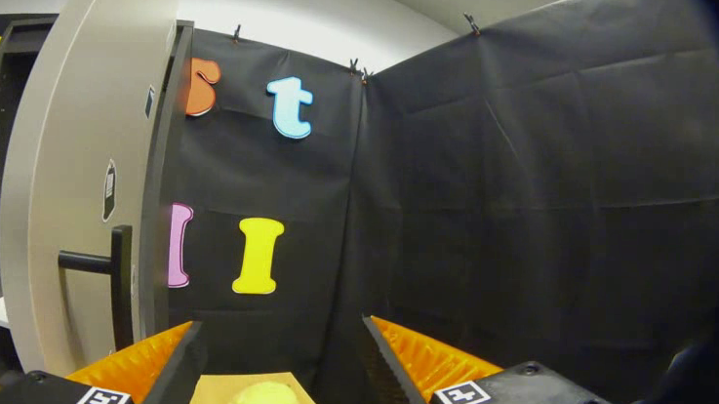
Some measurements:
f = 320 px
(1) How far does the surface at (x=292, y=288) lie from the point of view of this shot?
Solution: 47.0 cm.
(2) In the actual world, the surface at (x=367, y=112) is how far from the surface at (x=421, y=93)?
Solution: 14.6 cm.
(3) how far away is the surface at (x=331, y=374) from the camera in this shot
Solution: 47.2 cm.
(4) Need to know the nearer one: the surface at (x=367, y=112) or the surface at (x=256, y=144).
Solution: The surface at (x=256, y=144).
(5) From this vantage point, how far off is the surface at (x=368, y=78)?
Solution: 58.1 cm.
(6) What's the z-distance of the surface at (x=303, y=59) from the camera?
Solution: 51.3 cm.
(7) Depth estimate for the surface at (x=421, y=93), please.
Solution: 44.7 cm.
